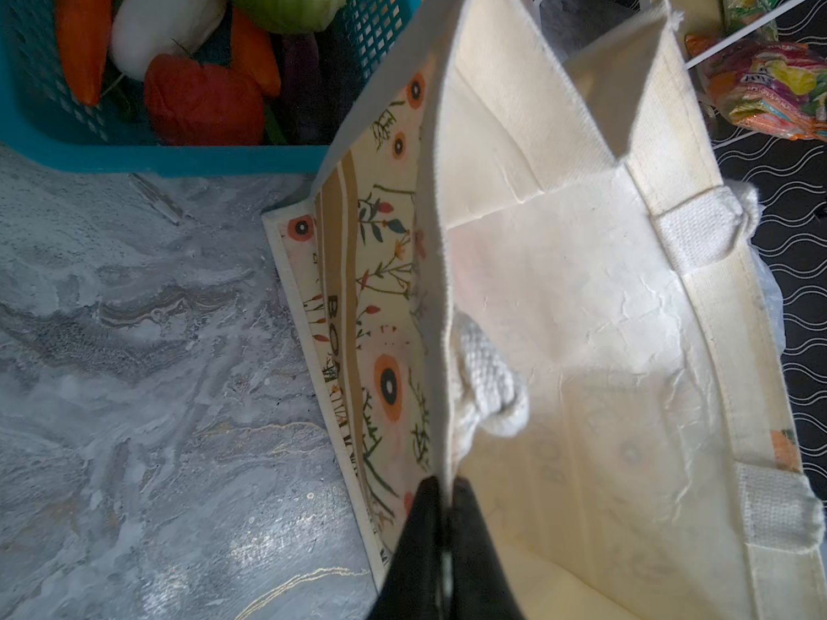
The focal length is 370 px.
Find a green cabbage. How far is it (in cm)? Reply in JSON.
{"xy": [287, 5], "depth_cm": 26.8}
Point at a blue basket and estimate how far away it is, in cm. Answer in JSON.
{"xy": [41, 104], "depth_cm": 19.9}
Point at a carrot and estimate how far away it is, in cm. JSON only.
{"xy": [77, 15], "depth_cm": 23.0}
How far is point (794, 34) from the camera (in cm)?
59.3
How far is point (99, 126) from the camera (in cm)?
25.8
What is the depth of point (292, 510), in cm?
31.6
